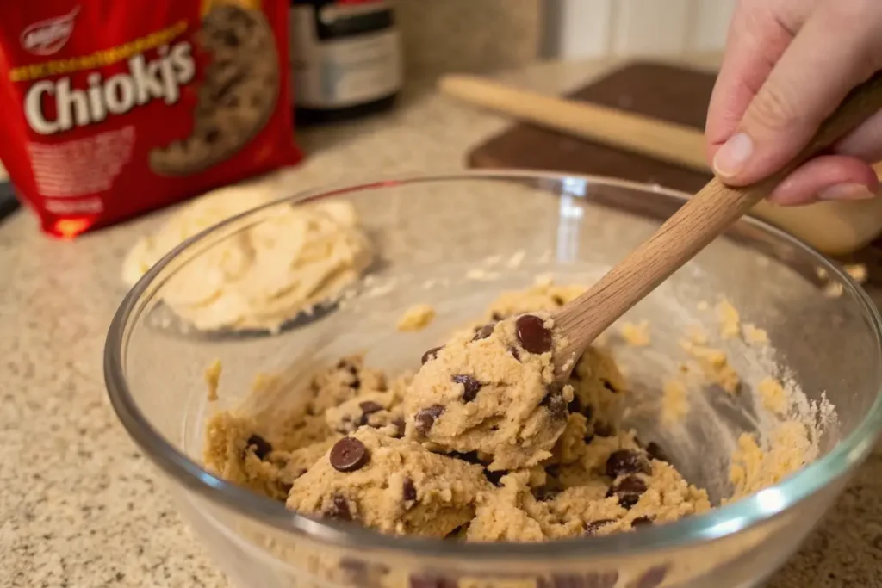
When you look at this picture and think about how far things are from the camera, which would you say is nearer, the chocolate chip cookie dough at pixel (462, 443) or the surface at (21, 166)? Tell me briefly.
That would be the chocolate chip cookie dough at pixel (462, 443).
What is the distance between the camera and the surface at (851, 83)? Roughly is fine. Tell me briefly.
The surface at (851, 83) sits about 37 cm away.
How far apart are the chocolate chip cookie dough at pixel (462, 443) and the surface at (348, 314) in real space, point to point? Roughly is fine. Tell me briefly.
roughly 14 cm
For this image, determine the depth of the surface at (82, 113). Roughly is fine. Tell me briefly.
I'd say 57 cm.
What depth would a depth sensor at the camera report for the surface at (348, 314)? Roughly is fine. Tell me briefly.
It's roughly 51 cm from the lens.
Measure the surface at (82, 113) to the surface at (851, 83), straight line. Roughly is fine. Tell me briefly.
Roughly 36 cm.
